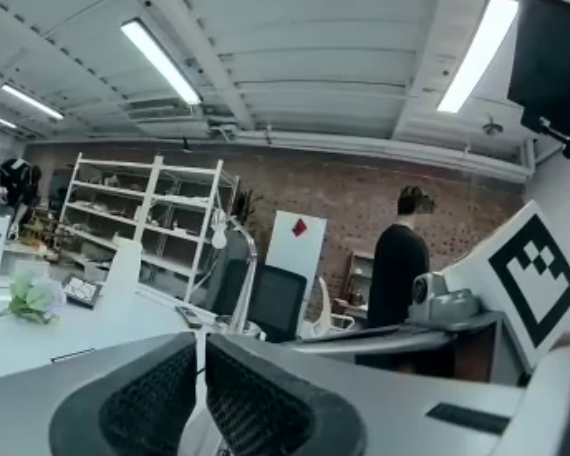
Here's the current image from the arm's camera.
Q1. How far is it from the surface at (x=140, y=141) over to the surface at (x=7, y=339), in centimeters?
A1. 452

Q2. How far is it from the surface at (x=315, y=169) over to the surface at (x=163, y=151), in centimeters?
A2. 249

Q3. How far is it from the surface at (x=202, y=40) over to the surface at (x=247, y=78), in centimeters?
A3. 77

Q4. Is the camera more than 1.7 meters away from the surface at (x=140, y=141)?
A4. yes

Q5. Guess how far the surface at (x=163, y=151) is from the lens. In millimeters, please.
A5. 3721

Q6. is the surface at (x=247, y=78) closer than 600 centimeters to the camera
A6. yes

